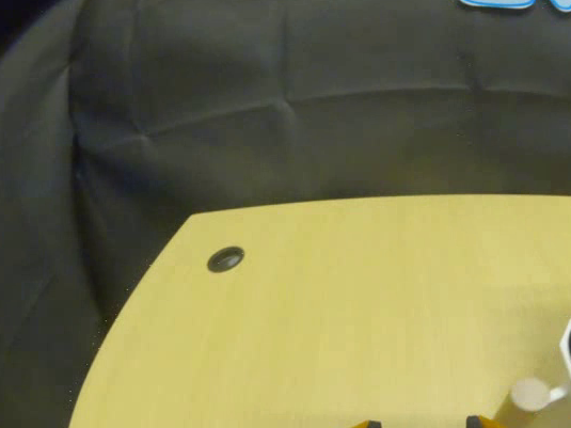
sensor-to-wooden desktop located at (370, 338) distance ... 30cm
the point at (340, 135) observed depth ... 57cm
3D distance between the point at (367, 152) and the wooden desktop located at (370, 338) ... 37cm
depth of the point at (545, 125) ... 43cm
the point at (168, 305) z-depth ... 43cm
